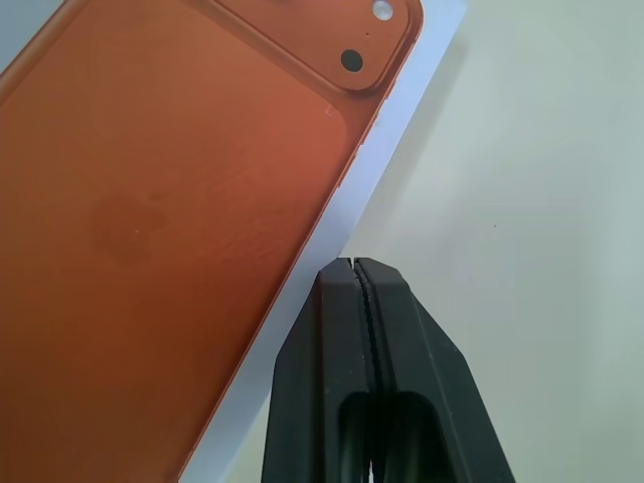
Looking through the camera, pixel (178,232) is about 0.092 m away.
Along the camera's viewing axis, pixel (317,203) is 0.100 m out.
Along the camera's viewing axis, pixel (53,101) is 0.088 m out.
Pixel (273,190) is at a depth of 0.098 m.
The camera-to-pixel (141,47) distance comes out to 0.094 m.
